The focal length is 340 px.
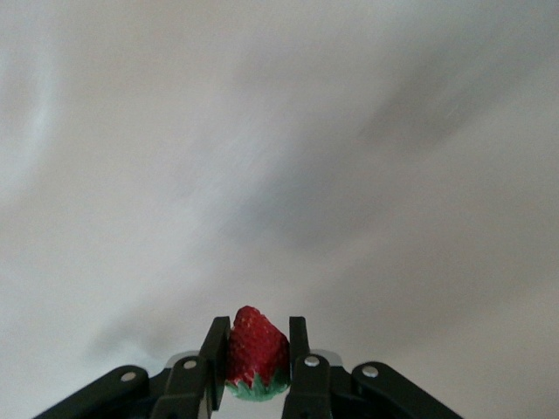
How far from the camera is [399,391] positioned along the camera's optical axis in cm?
9.8

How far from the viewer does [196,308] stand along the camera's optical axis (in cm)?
37.7

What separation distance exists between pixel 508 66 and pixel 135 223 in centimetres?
32.3

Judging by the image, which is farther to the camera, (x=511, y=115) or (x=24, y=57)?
(x=24, y=57)

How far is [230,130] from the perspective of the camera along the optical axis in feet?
0.85

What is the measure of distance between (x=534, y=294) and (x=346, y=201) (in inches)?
6.64

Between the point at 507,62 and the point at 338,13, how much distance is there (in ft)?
0.34

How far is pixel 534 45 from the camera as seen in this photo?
0.615 feet

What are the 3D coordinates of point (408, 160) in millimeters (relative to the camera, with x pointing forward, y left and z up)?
(238, -89, 36)

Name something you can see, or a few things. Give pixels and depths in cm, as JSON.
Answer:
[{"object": "bumpy strawberry", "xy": [255, 352], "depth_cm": 13.8}]

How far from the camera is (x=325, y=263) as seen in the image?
0.30m

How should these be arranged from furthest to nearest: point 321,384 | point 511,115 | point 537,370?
point 537,370, point 511,115, point 321,384

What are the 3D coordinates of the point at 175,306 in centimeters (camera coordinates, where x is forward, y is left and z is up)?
(38.4, 12.2, -11.0)

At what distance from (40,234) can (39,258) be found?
0.142 ft

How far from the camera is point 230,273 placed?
33.6 cm

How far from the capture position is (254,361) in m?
0.14

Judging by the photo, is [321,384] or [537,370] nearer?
[321,384]

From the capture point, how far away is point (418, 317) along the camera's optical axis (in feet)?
1.01
